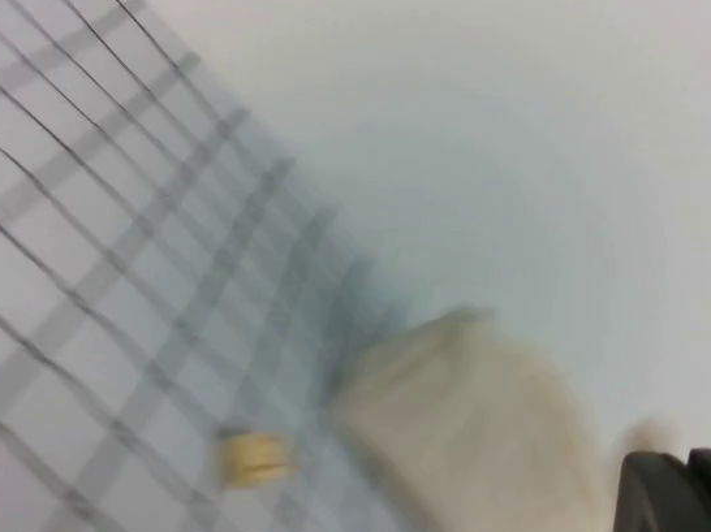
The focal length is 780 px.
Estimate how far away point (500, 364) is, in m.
0.446
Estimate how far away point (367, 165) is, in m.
0.602
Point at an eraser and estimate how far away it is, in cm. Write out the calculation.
Pixel: (253, 458)
Edges: (253, 431), (253, 487)
Size in pixels = 487 - 431 = 56 px
Physical size ~ 2.6 cm
Depth = focal length * physical size / size in pixels = 780 * 2.6 / 56 = 36.2 cm
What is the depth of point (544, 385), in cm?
44.5
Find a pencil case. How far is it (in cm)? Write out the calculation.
Pixel: (483, 455)
Edges: (420, 517), (574, 400)
Size in pixels = sqrt((574 - 420)**2 + (517 - 400)**2) = 193 px
Physical size ~ 11.8 cm
Depth = focal length * physical size / size in pixels = 780 * 11.8 / 193 = 47.7 cm
